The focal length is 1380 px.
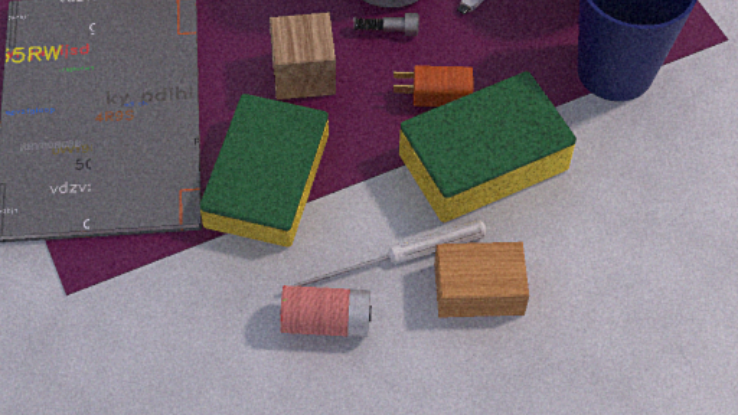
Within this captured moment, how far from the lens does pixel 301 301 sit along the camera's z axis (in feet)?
3.114

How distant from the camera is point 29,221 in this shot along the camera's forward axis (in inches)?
39.53

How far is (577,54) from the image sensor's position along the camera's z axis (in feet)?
3.622

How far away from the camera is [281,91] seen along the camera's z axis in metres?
1.067

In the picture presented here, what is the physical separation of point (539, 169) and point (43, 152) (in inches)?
14.65

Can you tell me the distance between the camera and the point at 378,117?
3.508 ft

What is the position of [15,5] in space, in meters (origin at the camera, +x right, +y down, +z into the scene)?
(-0.289, -0.165, 1.111)

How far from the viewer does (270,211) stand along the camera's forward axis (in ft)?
3.241

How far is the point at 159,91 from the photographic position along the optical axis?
1.067 metres

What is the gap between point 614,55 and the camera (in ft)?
3.355

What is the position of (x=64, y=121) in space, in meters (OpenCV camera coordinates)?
(-0.235, -0.066, 1.051)
